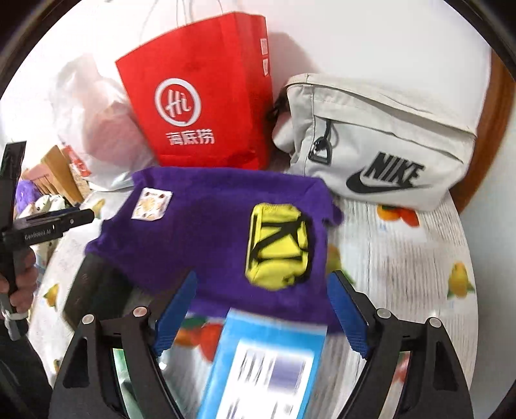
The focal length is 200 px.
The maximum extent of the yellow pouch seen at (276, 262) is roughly 11 centimetres.
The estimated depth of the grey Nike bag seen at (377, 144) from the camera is 22 centimetres.
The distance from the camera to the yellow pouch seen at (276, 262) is 21 centimetres.
